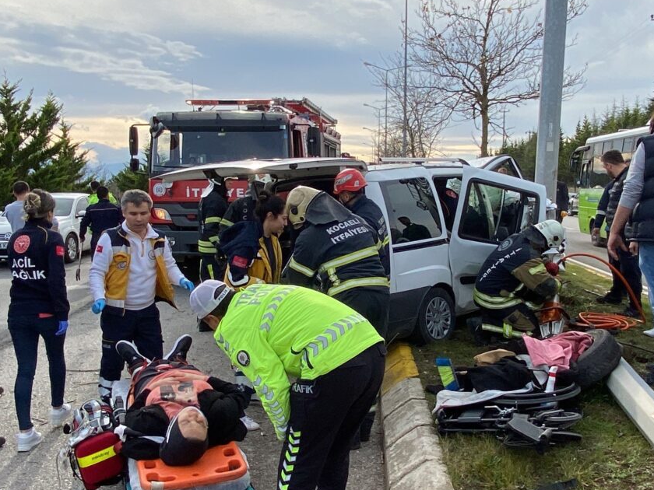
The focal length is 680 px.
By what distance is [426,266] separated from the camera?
660 cm

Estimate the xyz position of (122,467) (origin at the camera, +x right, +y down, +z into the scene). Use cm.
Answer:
(-112, 124, 379)

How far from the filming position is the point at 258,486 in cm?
428

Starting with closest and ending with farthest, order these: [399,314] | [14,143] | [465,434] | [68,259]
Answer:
[465,434]
[399,314]
[68,259]
[14,143]

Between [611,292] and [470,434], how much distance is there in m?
5.78

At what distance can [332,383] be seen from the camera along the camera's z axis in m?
3.08

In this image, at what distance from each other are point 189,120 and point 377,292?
8.86m

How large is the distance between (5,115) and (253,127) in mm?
17668

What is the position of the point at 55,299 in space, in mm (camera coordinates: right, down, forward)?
(-1997, 407, 5153)

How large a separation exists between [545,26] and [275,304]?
7327 mm

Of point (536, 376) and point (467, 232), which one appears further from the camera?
point (467, 232)

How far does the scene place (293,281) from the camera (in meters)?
4.87

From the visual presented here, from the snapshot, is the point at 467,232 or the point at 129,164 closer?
the point at 467,232

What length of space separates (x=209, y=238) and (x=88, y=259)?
11126 millimetres

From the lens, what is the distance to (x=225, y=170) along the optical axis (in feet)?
23.3

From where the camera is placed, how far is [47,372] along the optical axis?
712 centimetres

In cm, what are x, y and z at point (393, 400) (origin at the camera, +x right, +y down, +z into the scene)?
(54, 123, 536)

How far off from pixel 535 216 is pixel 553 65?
7.64 feet

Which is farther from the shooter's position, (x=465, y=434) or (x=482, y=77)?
(x=482, y=77)

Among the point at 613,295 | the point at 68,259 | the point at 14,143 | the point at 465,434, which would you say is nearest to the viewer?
the point at 465,434

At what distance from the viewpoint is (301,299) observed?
3.24m

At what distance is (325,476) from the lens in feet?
11.1

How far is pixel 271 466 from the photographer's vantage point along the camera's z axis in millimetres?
4548
